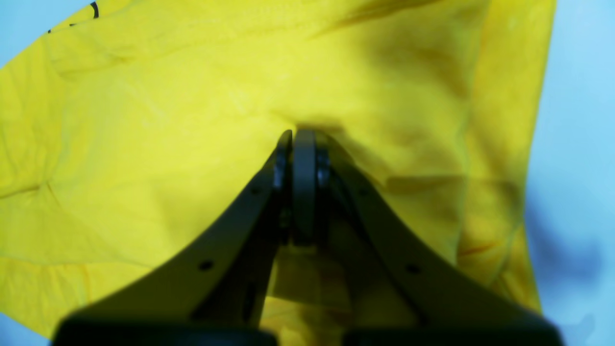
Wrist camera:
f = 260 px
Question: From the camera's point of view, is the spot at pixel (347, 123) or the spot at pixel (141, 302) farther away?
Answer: the spot at pixel (347, 123)

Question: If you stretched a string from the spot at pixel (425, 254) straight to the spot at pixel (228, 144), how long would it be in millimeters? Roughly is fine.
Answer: approx. 120 mm

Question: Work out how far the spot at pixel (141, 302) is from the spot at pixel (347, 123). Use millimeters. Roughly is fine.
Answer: approx. 106 mm

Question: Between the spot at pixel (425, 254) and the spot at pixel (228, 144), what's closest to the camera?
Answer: the spot at pixel (425, 254)

